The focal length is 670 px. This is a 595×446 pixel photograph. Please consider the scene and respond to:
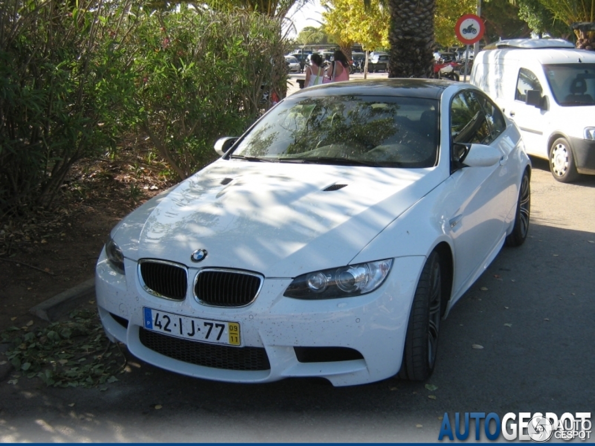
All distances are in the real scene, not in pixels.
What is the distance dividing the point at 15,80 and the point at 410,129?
2.95m

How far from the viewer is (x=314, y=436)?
3.31 meters

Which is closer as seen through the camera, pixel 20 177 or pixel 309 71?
pixel 20 177

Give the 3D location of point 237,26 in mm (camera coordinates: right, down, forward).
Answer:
(-738, -2413, 8242)

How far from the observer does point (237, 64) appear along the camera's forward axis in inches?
306

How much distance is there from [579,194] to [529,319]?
485 cm

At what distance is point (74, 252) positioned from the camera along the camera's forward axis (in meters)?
5.93

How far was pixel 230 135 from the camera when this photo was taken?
790cm

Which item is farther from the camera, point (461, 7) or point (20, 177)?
point (461, 7)

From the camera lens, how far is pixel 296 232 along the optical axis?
11.6 ft

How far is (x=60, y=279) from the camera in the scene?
5.39 metres

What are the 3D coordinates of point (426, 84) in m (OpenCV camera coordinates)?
(1.01, -1.09, 5.30)

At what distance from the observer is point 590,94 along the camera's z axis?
1005cm

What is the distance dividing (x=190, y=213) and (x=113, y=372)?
106cm

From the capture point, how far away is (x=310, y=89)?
5.60 m

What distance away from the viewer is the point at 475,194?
462cm

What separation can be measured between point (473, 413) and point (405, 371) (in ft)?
1.32

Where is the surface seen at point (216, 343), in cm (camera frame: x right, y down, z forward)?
(-40, 59, 332)

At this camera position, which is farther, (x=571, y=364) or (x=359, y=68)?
(x=359, y=68)

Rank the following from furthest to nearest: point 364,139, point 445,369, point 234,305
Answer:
point 364,139, point 445,369, point 234,305

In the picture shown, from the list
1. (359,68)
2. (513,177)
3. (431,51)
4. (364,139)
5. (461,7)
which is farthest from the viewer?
(359,68)

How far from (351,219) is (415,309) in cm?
59

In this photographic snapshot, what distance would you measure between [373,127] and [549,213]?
406 centimetres
